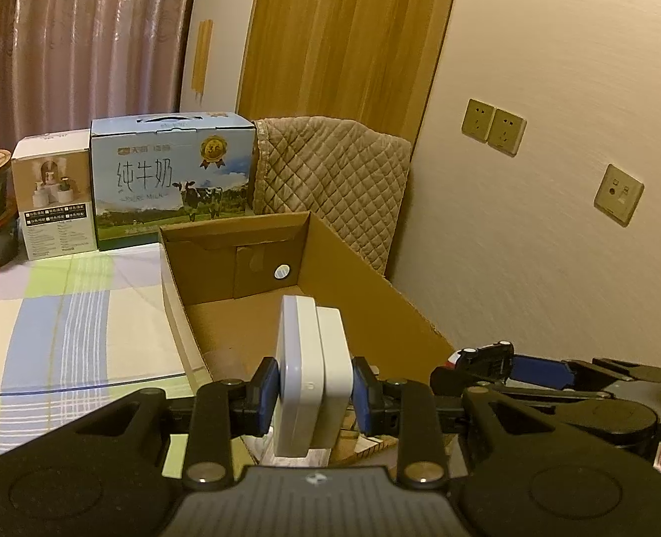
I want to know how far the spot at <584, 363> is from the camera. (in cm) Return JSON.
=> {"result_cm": 19.3}
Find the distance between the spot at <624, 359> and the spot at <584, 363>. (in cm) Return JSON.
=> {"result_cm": 55.3}
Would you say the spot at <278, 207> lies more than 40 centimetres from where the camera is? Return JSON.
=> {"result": true}
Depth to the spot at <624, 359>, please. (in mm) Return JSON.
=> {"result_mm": 544}
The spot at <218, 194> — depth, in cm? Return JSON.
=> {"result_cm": 61.9}
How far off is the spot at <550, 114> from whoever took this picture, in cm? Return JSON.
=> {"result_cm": 62.7}
